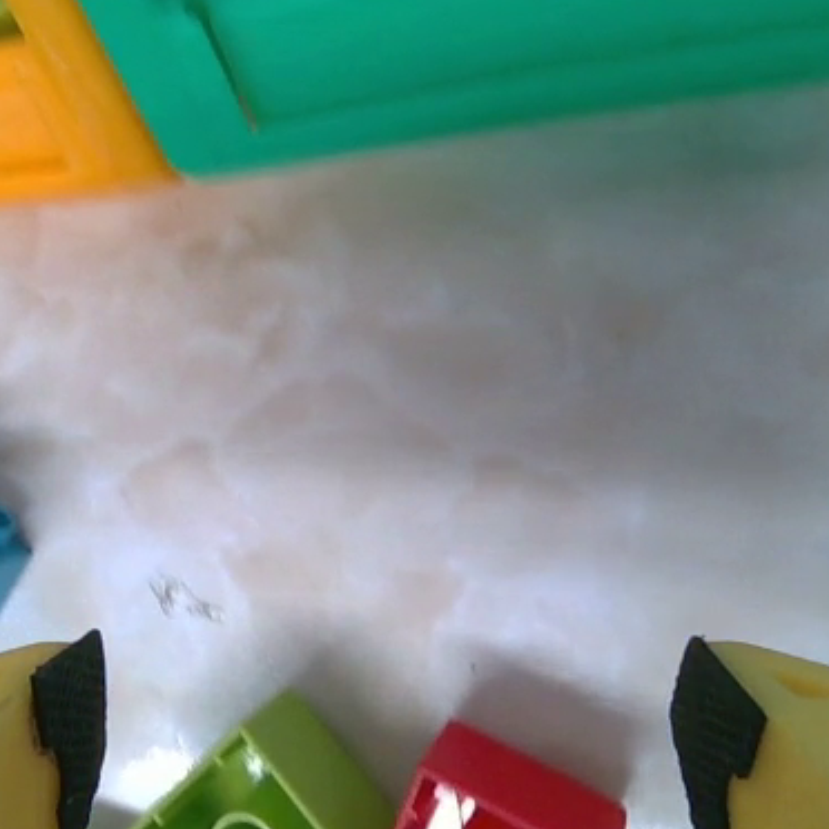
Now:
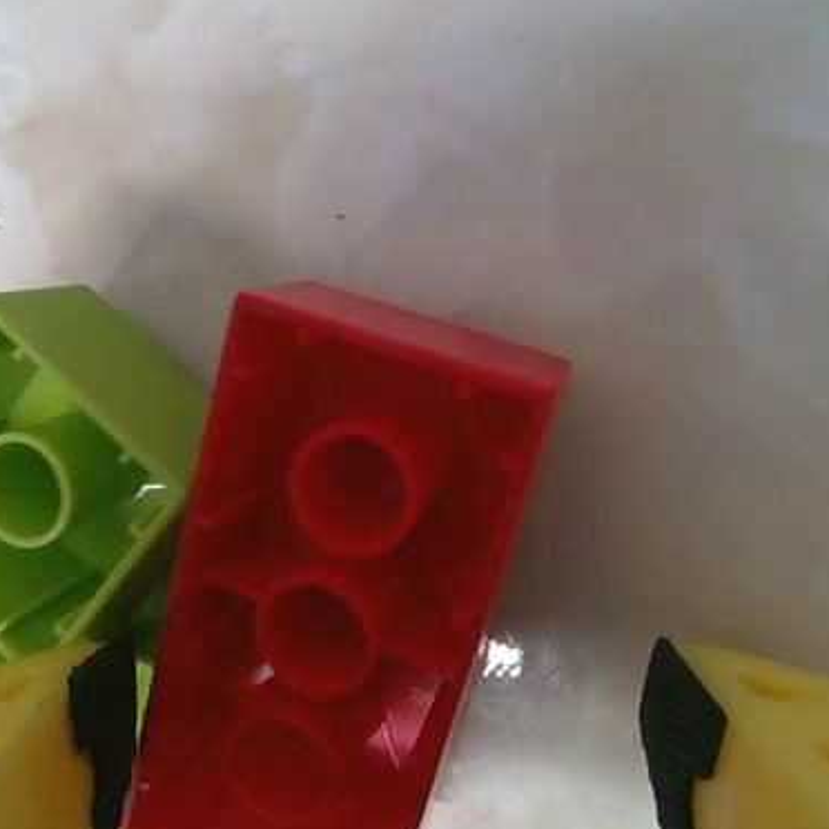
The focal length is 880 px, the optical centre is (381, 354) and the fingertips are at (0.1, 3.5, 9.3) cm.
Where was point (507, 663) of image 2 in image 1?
out of view
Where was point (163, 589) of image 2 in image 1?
out of view
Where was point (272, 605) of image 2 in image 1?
out of view
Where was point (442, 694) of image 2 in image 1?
out of view
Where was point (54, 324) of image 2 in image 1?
[282, 738]
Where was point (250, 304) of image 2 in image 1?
[427, 772]
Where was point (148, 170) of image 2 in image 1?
[339, 606]
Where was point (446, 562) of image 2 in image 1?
out of view
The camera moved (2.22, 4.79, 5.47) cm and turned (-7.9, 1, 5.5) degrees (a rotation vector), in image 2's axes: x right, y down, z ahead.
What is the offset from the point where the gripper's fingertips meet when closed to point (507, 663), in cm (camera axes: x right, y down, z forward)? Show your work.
Same point in image 1: out of view, so can't triangulate
Depth ~ 10.5 cm
Right of the camera = (x - centre x) * depth / focal length = (507 - 381) * 10.5 / 880 = 1.5 cm
Down from the camera = (y - centre y) * depth / focal length = (663 - 354) * 10.5 / 880 = 3.7 cm
Offset = (right, down, depth) - fingertips = (1.5, 3.7, 10.5) - (0.1, 3.5, 9.3) = (1.4, 0.2, 1.2) cm
Is that point where the fingertips would close? maybe
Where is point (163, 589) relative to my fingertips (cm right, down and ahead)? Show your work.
Same point in image 1: out of view, so can't triangulate
Depth ~ 10.4 cm
Right of the camera = (x - centre x) * depth / focal length = (163 - 381) * 10.4 / 880 = -2.6 cm
Down from the camera = (y - centre y) * depth / focal length = (589 - 354) * 10.4 / 880 = 2.8 cm
Offset = (right, down, depth) - fingertips = (-2.6, 2.8, 10.4) - (0.1, 3.5, 9.3) = (-2.7, -0.7, 1.1) cm
Is that point where the fingertips would close? maybe
